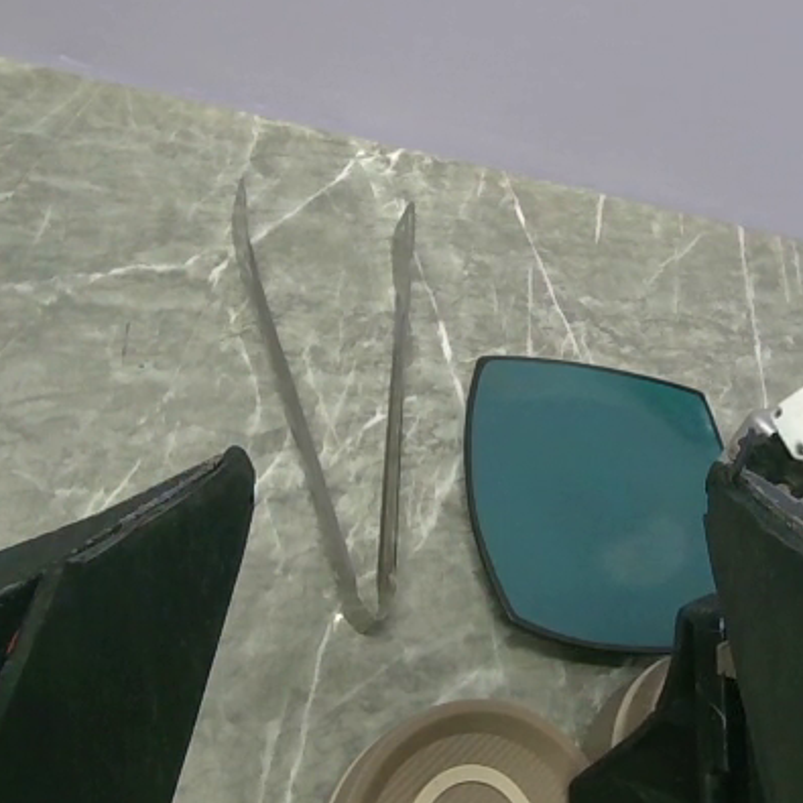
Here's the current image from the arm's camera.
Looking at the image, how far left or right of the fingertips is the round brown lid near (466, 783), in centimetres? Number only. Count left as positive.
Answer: 1.0
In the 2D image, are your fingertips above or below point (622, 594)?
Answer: above
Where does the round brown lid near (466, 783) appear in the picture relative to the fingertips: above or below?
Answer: below
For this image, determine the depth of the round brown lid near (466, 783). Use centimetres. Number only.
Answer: 30.2
